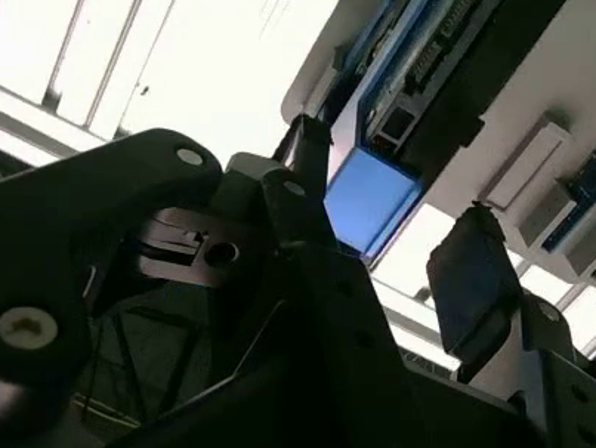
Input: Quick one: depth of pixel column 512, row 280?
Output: Estimated at 12.5 cm.
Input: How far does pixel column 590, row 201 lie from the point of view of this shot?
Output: That's 28.5 cm.
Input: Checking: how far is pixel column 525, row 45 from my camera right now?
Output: That's 13.8 cm.
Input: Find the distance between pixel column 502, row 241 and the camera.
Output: It's 13.8 cm away.
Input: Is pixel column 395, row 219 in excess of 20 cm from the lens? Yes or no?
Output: no
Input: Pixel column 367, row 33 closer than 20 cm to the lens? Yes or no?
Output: no
